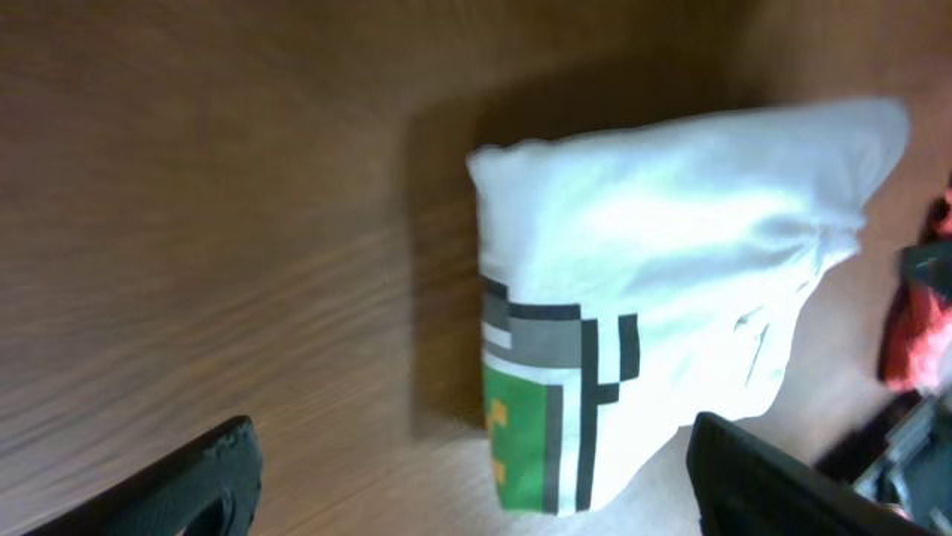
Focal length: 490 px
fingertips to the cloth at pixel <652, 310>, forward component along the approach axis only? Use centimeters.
11.0 centimetres along the approach axis.

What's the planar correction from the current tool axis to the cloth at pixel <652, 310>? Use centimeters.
Go 7.6 centimetres to the right and 3.6 centimetres down.

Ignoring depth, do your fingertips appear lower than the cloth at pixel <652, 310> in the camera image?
Yes.

